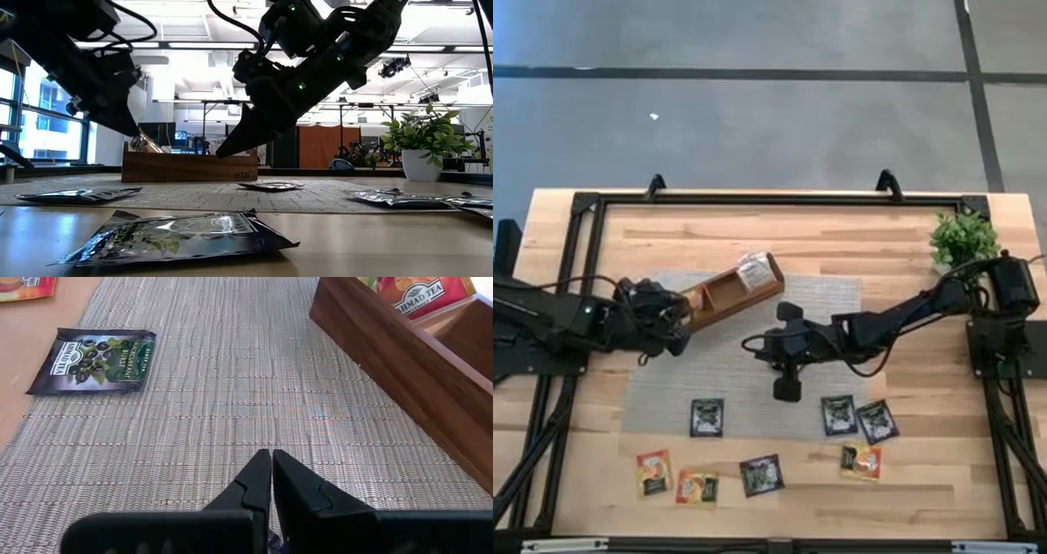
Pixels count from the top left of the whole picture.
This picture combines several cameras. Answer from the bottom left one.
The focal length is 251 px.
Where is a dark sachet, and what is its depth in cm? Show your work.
Location: (97, 360)
Endpoints: (44, 361), (149, 363)
Apparent size = √((149 - 44)² + (363 - 361)²) = 105 px
Actual size ≈ 7.8 cm
Distance from the camera = focal length × actual size / apparent size = 251 × 7.8 / 105 = 18.6 cm
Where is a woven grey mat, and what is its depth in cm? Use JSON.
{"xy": [199, 392], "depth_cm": 17.8}
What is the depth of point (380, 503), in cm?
14.4
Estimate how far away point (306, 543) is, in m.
0.06
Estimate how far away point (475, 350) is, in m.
0.18
